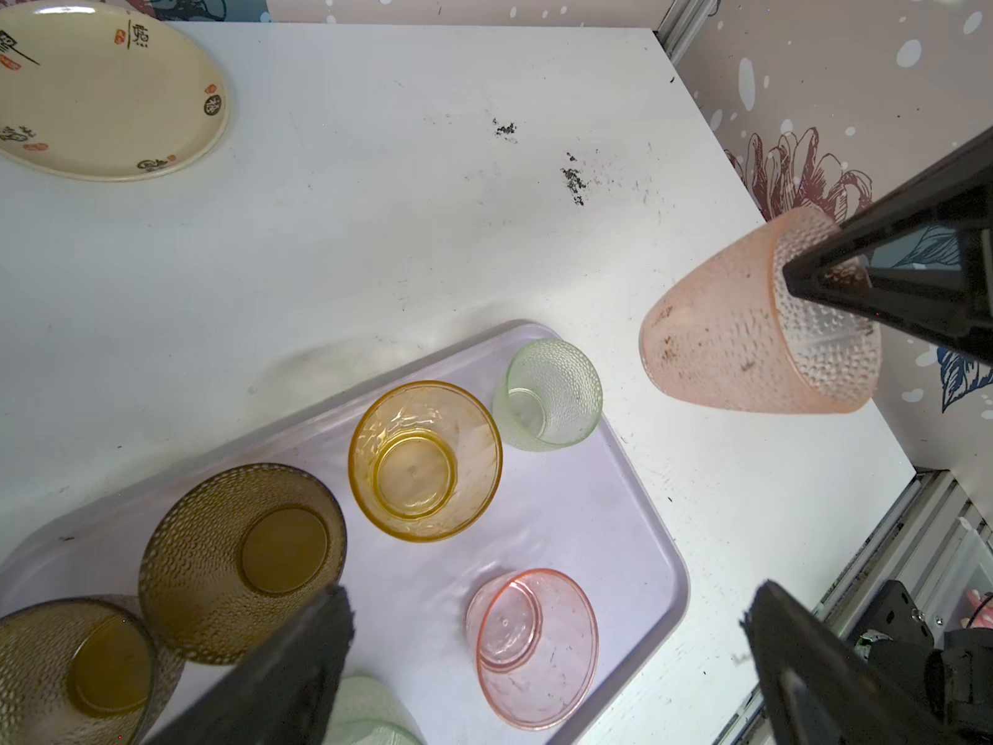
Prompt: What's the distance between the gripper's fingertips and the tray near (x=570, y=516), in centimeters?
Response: ~26.4 centimeters.

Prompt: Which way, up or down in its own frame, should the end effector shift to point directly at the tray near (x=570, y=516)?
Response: Down.

